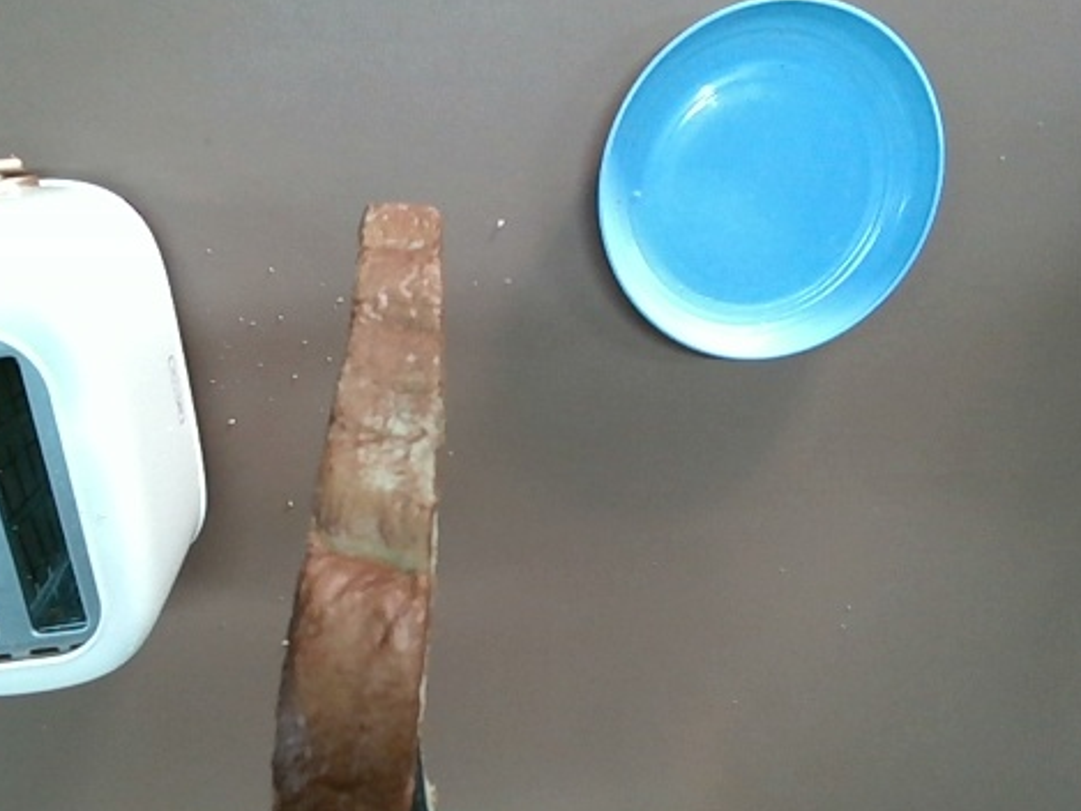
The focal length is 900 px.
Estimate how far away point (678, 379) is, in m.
0.56
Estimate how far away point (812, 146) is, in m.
0.51
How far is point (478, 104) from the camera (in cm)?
49.6
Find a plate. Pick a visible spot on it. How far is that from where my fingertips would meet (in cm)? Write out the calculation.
Where the fingertips would meet: pixel (362, 780), depth ~ 16.4 cm
Plate: pixel (770, 169), depth ~ 51.2 cm
Forward = object depth - fingertip depth = 51.2 - 16.4 = 34.8 cm
Right of the fingertips ~ 21.4 cm
Down from the fingertips ~ -22.0 cm
Distance = sqrt(forward**2 + right**2 + down**2) = sqrt(34.8**2 + 21.4**2 + (-22.0)**2) = 46.4 cm
